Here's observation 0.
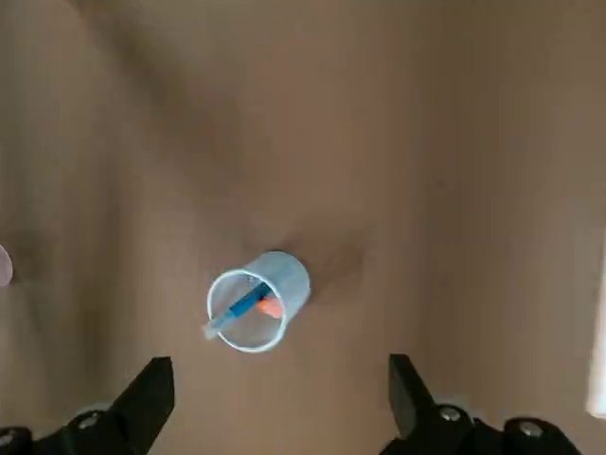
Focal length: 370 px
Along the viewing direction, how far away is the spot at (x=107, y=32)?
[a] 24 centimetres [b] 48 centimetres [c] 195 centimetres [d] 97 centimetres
b
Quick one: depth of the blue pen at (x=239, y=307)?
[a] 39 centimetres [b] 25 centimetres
a
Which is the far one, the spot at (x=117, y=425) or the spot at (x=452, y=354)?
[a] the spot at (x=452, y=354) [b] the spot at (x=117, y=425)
a
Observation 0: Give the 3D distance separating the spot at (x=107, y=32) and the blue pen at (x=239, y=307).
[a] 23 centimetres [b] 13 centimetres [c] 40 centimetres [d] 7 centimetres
c
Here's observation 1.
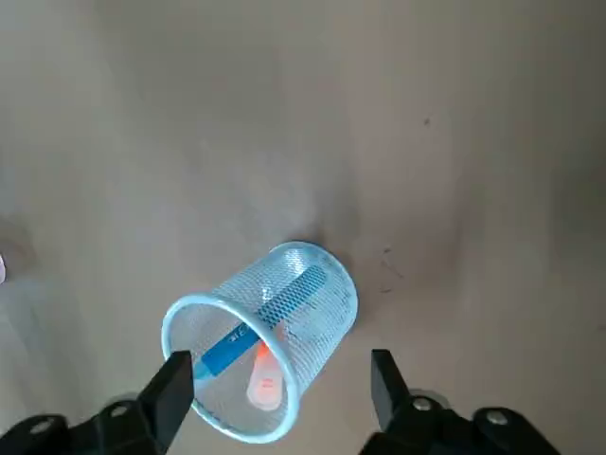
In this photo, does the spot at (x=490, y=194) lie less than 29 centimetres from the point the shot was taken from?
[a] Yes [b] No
a
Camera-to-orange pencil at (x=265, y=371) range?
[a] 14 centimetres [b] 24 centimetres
b
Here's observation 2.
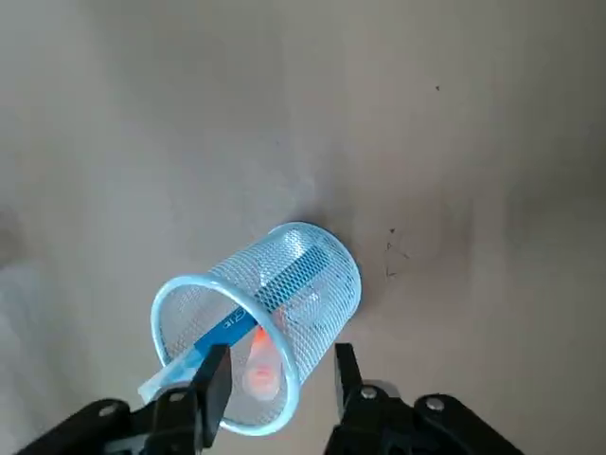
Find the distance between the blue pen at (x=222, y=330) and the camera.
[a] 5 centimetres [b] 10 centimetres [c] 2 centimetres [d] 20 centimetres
d
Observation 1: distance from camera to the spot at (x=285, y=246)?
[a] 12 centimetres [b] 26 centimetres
b
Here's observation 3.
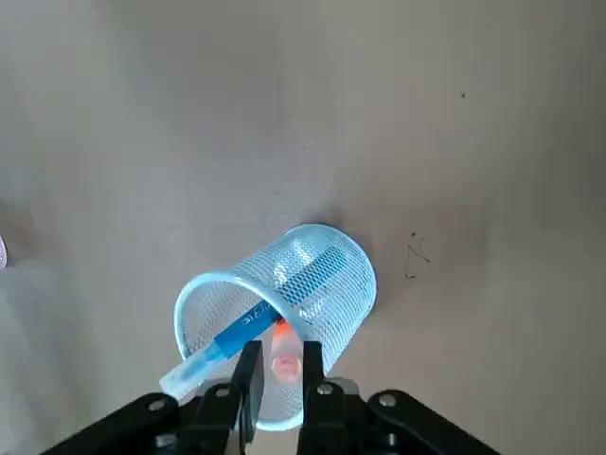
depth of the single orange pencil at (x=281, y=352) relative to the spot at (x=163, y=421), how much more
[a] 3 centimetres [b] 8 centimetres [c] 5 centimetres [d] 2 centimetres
b
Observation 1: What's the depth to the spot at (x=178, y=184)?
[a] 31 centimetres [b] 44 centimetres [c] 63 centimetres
a
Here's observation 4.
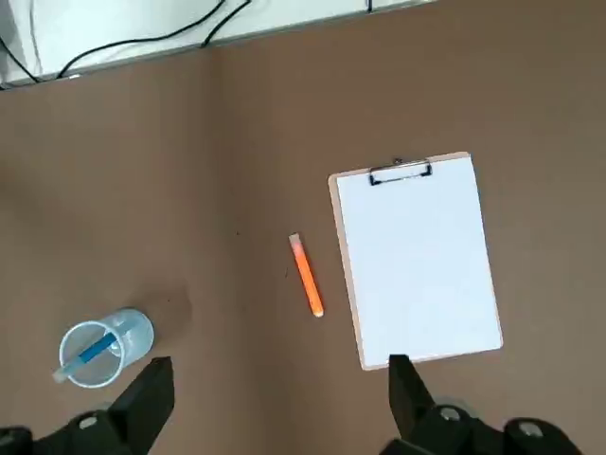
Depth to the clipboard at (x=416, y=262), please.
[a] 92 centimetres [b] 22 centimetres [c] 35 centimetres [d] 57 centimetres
d
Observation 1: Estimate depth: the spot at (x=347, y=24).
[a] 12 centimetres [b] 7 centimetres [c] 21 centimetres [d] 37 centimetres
c
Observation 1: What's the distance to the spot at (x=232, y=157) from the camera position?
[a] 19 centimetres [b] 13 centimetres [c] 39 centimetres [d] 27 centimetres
d
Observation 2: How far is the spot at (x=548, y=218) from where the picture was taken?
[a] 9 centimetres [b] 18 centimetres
b
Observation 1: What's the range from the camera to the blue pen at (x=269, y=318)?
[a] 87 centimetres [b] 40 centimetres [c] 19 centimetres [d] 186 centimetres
c
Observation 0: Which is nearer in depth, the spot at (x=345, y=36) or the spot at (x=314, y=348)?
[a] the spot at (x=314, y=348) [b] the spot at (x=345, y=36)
b
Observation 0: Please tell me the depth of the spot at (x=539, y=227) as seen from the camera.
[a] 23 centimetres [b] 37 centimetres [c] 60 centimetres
b
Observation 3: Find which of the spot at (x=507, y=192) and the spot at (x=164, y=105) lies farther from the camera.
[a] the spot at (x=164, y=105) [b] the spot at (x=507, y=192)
a
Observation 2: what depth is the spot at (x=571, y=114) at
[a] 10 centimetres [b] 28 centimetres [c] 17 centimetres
c
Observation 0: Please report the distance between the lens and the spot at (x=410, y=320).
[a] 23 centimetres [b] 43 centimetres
b
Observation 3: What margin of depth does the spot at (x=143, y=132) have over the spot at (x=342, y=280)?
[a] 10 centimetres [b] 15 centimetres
a
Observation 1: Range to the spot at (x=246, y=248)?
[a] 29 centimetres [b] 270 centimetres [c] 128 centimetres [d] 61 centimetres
a
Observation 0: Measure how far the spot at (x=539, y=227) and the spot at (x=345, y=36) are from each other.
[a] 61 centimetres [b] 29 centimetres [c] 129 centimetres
b
